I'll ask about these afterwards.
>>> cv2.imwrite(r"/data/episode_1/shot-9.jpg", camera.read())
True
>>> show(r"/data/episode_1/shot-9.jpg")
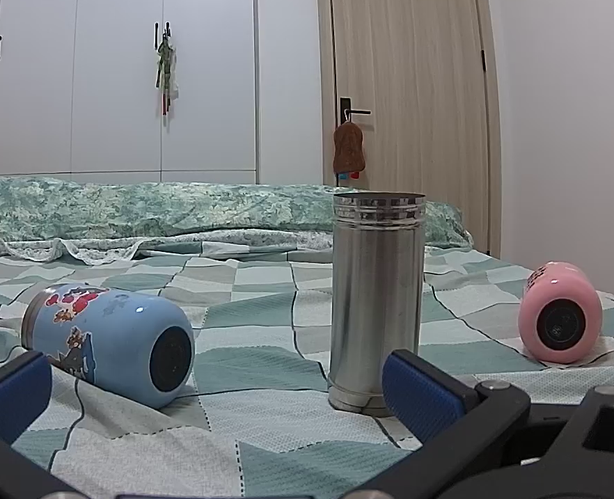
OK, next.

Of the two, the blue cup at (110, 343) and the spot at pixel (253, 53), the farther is the spot at pixel (253, 53).
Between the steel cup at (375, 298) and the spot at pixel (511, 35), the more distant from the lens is the spot at pixel (511, 35).
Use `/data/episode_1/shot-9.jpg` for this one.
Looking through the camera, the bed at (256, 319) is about 0.60m away.
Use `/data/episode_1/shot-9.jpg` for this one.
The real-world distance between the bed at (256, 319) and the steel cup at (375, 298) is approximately 0.28m.
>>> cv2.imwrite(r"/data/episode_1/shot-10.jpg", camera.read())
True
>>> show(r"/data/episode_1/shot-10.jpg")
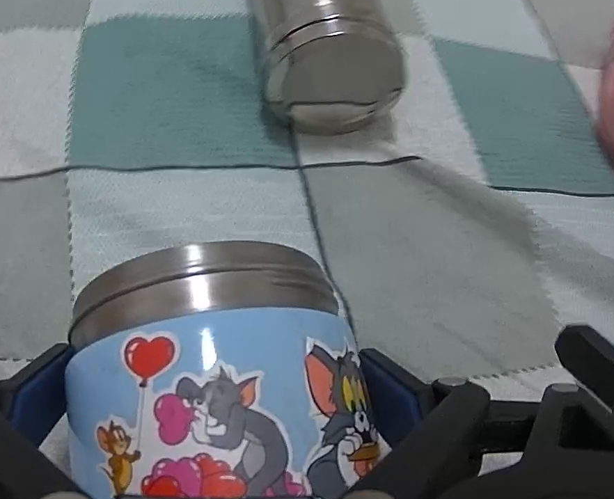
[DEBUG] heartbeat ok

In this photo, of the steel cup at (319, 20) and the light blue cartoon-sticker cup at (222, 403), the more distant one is the steel cup.
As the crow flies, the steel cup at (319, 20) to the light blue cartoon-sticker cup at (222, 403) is 0.16m.
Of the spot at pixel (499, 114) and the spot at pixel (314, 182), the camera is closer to the spot at pixel (314, 182).
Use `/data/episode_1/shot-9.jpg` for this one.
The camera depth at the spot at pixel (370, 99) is 2.41m.
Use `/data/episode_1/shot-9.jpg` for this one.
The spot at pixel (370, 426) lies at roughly 0.31m from the camera.
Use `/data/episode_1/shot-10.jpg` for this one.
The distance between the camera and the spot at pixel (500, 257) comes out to 0.22m.
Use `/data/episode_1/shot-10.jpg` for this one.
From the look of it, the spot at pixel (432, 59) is 0.28m from the camera.
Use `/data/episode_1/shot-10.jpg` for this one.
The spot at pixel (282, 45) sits 0.20m from the camera.
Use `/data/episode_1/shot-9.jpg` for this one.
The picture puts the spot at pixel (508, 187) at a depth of 2.54m.
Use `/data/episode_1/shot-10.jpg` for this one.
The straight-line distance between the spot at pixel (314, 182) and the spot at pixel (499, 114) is 0.12m.
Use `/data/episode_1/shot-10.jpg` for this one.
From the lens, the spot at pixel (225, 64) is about 0.25m away.
